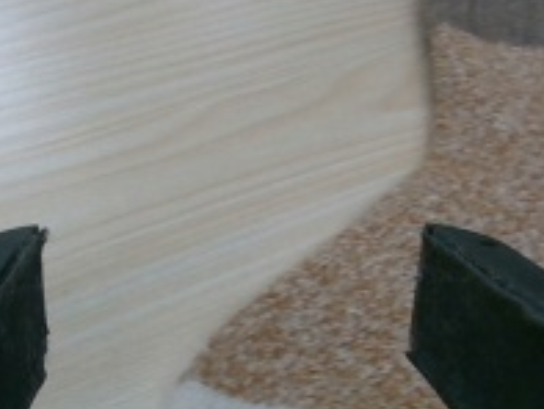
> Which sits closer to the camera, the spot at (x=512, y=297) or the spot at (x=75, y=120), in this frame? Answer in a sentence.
Depth-wise, of the spot at (x=512, y=297) and the spot at (x=75, y=120), the nearer is the spot at (x=512, y=297).
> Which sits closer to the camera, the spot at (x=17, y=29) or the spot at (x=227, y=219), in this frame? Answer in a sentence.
Depth-wise, of the spot at (x=17, y=29) and the spot at (x=227, y=219), the nearer is the spot at (x=227, y=219).
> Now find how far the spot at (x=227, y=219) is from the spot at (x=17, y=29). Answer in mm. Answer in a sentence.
The distance of the spot at (x=17, y=29) from the spot at (x=227, y=219) is about 131 mm.
